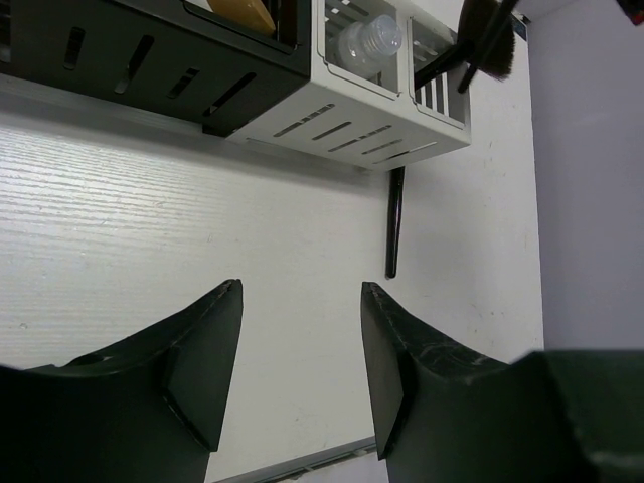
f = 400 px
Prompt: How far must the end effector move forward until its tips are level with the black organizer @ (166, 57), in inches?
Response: 5.7 inches along the approach axis.

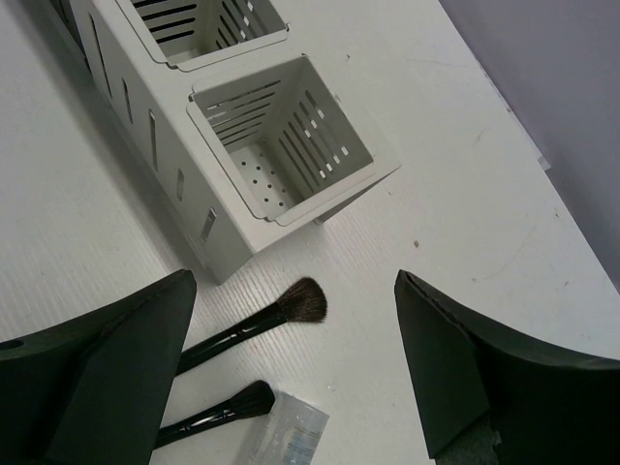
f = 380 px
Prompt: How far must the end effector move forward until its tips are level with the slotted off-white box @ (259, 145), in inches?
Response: 6.8 inches along the approach axis.

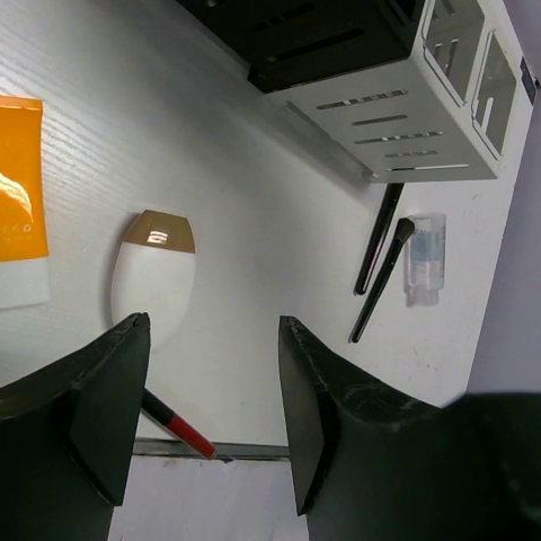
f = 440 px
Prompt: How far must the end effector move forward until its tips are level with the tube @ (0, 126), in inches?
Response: 5.1 inches along the approach axis.

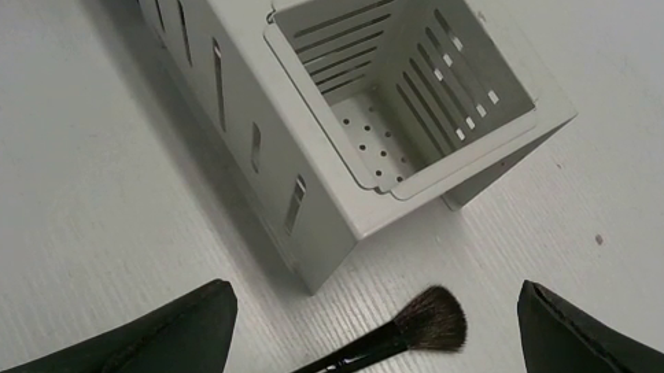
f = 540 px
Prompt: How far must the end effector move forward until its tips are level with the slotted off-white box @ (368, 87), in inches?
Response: 7.0 inches along the approach axis.

